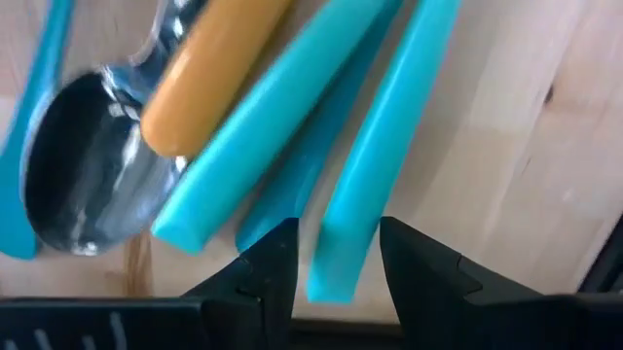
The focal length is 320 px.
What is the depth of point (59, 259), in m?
0.120
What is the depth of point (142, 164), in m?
0.100
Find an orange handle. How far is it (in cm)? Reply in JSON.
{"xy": [210, 67], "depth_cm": 8.4}
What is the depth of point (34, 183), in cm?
10.1
